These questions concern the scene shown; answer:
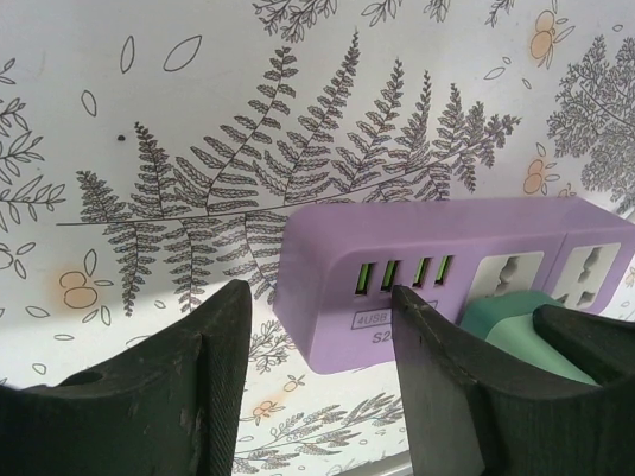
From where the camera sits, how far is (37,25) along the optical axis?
0.103m

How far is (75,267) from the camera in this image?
133 millimetres

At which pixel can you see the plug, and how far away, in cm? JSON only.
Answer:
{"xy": [507, 325], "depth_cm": 16.0}

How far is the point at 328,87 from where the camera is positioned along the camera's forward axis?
14.1 cm

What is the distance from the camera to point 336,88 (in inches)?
5.60

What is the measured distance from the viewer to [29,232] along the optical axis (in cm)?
12.3

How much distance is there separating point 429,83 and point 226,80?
0.070 meters

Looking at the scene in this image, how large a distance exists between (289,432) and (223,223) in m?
0.114

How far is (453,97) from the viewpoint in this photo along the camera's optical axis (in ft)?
0.536

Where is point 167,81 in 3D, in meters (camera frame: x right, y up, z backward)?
(-0.039, 0.041, -0.120)

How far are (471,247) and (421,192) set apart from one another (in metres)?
0.033

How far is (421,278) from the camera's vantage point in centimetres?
15.3

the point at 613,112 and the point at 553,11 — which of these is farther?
the point at 613,112

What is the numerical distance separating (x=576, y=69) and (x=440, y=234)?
3.78 inches

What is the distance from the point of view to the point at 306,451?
0.733 ft

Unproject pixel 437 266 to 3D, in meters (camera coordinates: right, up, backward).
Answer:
(0.039, -0.009, -0.152)

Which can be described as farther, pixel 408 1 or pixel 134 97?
pixel 408 1
